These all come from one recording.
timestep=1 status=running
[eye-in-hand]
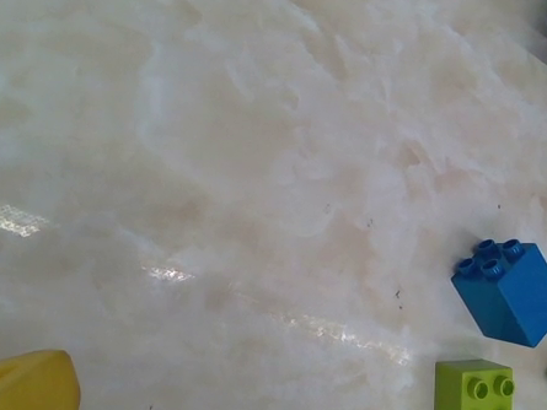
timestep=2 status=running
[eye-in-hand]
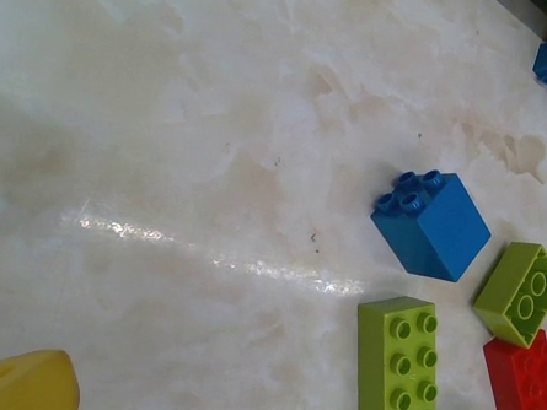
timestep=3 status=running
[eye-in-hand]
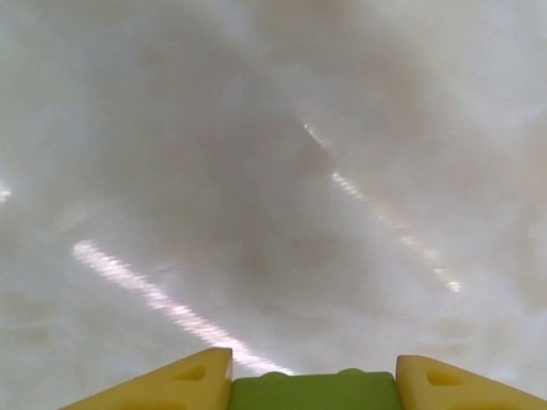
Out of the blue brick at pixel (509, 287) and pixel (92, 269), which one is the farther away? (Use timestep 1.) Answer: blue brick at pixel (509, 287)
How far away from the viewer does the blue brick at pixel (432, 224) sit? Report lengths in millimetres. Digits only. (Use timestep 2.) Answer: 203
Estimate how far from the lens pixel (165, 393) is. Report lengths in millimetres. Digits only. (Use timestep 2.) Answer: 184
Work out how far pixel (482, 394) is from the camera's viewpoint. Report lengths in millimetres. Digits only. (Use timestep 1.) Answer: 215
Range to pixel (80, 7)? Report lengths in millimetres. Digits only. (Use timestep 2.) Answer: 169
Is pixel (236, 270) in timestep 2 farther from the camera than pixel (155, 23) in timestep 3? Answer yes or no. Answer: yes
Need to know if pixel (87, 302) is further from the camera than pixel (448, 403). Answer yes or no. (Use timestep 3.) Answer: yes
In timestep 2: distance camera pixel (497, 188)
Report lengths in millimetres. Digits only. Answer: 268
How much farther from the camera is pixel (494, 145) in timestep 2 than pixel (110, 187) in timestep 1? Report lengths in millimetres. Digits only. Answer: 79
